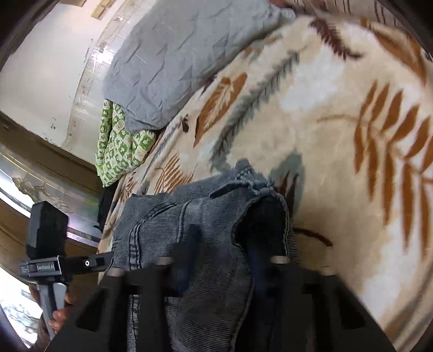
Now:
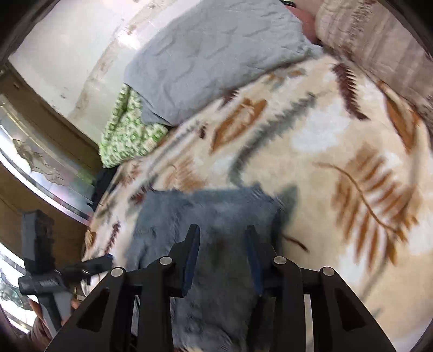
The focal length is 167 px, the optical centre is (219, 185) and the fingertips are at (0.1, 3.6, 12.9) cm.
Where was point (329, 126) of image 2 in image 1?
[322, 75]
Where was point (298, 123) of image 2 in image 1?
[284, 83]
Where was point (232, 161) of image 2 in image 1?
[216, 145]
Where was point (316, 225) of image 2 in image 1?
[337, 202]
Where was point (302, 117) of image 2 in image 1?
[287, 75]
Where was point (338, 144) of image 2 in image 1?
[339, 90]
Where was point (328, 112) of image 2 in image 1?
[316, 62]
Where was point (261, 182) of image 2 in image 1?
[250, 159]
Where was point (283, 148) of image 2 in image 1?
[272, 113]
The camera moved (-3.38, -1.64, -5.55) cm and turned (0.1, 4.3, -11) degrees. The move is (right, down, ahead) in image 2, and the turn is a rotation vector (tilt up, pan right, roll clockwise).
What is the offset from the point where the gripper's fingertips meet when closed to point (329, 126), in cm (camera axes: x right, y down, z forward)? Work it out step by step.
Match in image 1: (322, 75)
Lens distortion: too large to triangulate
Depth ≈ 20.6 cm
Right of the camera ≈ 17.1 cm
Down from the camera ≈ -9.2 cm
From the fingertips = (right, down, depth) - fingertips = (17.1, -9.2, 20.6) - (0.1, 3.6, 12.9) = (17.0, -12.8, 7.7) cm
Between the fingers? no
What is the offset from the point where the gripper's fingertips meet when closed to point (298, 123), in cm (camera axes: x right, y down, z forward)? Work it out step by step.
Match in image 1: (284, 83)
Lens distortion: too large to triangulate
Depth ≈ 25.2 cm
Right of the camera ≈ 13.6 cm
Down from the camera ≈ -10.7 cm
From the fingertips = (right, down, depth) - fingertips = (13.6, -10.7, 25.2) - (0.1, 3.6, 12.9) = (13.5, -14.3, 12.3) cm
Between the fingers? no
